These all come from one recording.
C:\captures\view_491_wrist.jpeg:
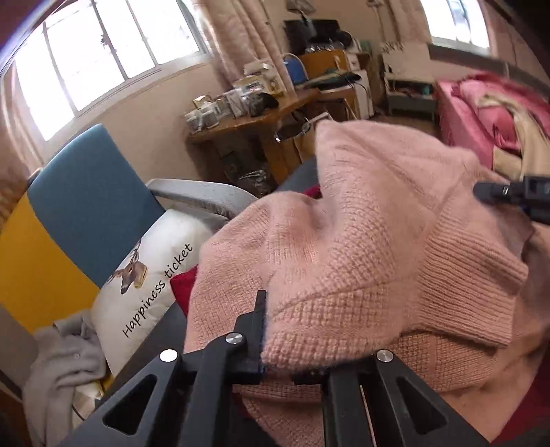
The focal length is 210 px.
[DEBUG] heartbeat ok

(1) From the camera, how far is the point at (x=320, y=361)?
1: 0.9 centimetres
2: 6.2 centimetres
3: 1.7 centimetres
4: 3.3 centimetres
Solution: 2
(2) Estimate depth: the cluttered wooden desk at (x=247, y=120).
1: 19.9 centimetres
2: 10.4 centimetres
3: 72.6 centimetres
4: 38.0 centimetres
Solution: 3
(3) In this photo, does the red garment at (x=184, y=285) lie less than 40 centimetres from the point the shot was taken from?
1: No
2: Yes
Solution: 2
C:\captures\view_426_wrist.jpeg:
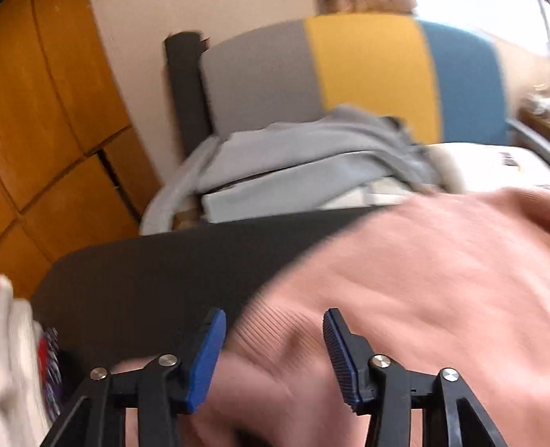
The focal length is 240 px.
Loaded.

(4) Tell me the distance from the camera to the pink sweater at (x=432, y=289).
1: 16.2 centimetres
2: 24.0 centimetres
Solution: 1
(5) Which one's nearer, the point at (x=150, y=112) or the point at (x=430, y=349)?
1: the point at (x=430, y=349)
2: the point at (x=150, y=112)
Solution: 1
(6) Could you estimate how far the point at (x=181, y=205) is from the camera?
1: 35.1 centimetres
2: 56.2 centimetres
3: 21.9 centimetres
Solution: 2
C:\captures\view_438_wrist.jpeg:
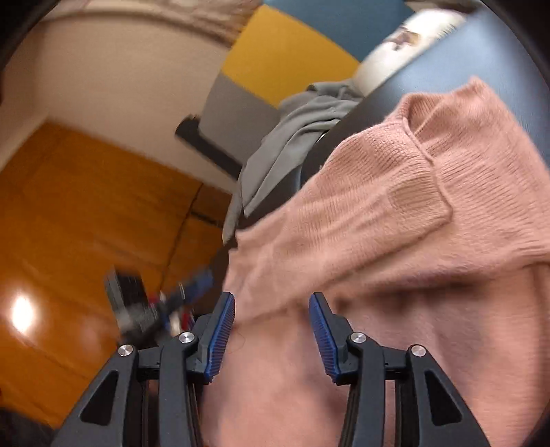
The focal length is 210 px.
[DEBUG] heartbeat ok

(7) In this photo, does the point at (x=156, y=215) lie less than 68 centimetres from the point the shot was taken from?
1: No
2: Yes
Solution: 1
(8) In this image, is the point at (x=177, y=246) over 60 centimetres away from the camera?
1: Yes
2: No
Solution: 1
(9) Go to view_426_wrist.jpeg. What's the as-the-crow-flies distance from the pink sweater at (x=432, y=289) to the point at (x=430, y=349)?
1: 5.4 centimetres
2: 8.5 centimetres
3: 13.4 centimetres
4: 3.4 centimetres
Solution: 1
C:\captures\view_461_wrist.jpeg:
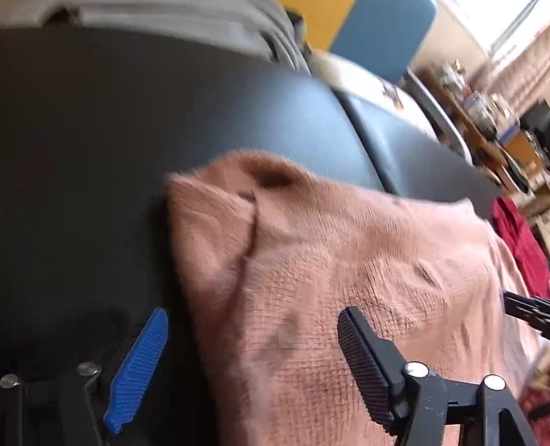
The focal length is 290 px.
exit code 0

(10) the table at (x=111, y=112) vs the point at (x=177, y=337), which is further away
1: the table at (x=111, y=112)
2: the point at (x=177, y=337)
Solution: 1
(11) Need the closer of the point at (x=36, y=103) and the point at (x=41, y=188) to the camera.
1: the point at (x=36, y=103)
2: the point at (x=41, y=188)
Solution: 2
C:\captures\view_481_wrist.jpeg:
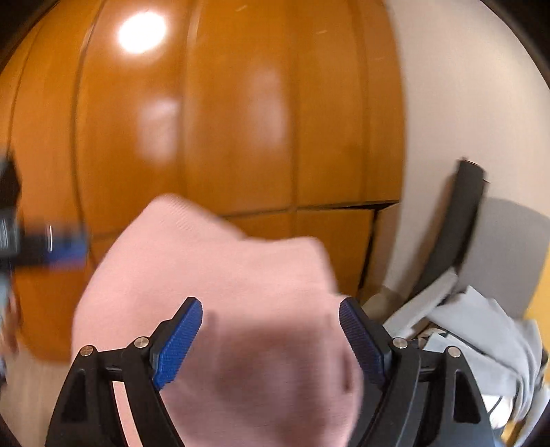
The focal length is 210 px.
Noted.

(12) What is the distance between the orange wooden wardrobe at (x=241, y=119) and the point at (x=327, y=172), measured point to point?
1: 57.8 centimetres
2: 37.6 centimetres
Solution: 2
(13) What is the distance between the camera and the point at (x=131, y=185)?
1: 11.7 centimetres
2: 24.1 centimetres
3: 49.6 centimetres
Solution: 3
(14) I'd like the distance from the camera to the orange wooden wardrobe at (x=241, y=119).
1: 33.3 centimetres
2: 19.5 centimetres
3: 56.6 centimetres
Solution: 3
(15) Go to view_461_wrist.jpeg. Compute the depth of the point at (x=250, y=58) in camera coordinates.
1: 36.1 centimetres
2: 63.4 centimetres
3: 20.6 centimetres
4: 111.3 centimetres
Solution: 1
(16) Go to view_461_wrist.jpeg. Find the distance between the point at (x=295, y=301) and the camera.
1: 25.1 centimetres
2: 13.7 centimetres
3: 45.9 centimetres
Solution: 2
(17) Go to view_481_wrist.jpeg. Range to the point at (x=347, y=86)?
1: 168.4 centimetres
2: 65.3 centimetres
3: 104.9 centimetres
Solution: 2
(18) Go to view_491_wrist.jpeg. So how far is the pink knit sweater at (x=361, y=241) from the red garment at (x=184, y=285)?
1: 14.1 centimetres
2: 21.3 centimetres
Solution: 2
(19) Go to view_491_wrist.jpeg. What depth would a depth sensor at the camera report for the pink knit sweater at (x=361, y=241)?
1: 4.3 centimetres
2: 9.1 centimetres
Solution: 2
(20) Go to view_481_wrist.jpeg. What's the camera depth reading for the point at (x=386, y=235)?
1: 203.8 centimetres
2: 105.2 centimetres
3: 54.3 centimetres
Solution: 2
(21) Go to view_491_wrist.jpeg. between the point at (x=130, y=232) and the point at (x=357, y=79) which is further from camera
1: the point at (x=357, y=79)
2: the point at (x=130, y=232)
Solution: 1
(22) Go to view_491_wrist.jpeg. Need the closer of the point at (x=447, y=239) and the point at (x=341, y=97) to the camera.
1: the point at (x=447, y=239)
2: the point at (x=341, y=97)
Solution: 1
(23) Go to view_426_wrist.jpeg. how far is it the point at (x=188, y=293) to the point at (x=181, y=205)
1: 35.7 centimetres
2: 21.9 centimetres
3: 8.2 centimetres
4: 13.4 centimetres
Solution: 1
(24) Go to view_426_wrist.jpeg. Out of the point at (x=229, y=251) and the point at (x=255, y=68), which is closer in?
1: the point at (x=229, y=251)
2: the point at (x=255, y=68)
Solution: 1
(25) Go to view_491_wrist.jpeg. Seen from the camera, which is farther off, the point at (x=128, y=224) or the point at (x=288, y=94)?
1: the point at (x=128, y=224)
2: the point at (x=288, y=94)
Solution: 2
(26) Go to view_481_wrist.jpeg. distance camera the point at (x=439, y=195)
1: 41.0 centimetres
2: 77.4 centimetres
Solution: 2
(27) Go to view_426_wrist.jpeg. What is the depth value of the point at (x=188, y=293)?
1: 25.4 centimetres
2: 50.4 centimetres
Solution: 1
